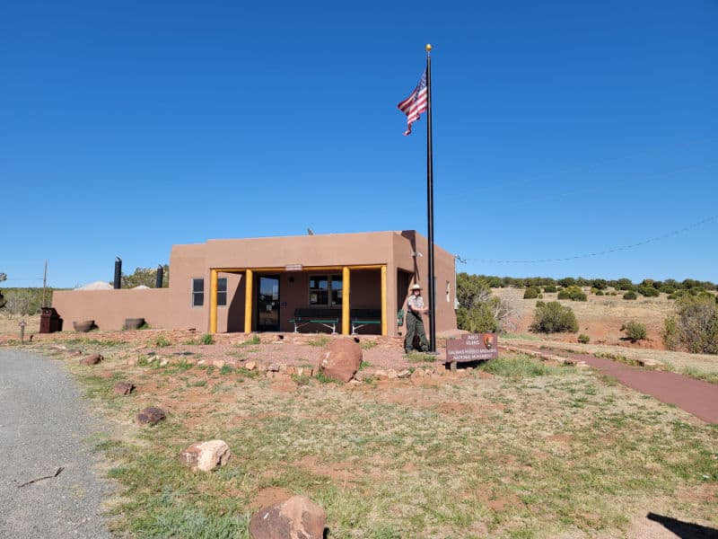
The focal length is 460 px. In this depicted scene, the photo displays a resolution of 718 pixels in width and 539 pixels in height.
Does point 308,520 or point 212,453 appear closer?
point 308,520

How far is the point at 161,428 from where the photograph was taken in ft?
18.9

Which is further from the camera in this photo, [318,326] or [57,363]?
[318,326]

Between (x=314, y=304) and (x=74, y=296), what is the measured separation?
12.8m

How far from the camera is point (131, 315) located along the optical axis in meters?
21.5

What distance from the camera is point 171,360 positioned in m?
10.6

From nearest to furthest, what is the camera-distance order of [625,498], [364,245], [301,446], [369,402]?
[625,498], [301,446], [369,402], [364,245]

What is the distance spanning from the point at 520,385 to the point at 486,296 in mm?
18477

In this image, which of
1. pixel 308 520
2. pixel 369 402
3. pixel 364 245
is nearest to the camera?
pixel 308 520

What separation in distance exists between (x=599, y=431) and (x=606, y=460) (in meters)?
1.05

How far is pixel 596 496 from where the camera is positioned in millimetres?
3977

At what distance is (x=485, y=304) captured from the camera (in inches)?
994

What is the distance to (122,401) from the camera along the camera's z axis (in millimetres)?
7215

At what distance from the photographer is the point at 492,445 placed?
5293 millimetres

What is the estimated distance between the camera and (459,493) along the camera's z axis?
4.02 metres

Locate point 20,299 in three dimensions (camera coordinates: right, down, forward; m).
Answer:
(-28.79, 2.56, 39.50)

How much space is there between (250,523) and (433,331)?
8.98 m

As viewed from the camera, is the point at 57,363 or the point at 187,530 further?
the point at 57,363

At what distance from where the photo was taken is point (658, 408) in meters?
6.88

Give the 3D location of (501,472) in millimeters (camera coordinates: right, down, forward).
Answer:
(1368, 1954, 4469)

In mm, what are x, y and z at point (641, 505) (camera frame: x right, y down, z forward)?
(2319, 1935, 3818)

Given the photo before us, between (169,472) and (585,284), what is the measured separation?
63744mm

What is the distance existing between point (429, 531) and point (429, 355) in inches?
326
